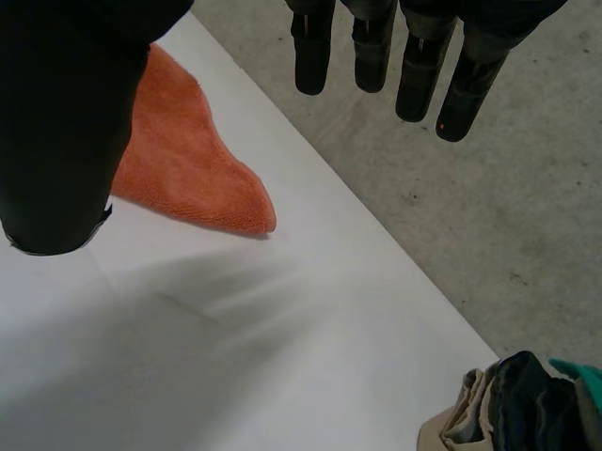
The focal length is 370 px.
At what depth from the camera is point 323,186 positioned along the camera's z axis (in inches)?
22.94

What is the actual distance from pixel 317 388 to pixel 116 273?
0.149 m

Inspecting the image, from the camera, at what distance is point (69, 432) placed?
0.465 feet

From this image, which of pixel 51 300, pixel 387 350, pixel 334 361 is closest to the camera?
pixel 51 300

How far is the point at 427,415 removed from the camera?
1.044 feet

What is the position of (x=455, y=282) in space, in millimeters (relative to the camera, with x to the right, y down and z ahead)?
(268, 102, 628)

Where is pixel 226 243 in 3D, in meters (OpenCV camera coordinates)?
(-0.057, 0.017, 0.296)

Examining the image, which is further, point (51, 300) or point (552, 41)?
point (552, 41)

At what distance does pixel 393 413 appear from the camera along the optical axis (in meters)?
0.287

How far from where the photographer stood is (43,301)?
0.553ft

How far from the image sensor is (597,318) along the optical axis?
53.9 cm

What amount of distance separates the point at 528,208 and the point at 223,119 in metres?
0.476

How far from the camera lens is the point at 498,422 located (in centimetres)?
28.8

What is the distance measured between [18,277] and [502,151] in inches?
24.71

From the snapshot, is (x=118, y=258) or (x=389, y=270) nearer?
(x=118, y=258)

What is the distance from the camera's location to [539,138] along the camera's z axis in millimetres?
557

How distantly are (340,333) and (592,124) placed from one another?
49.7 centimetres

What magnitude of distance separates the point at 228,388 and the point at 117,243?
10.7 cm

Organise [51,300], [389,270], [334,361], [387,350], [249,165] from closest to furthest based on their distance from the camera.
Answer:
[51,300], [334,361], [387,350], [249,165], [389,270]

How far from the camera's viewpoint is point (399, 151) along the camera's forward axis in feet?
2.159

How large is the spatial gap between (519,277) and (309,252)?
39.7 centimetres

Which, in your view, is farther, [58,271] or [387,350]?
[387,350]

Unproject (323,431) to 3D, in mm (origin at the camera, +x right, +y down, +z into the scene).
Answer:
(16, 130, 227)
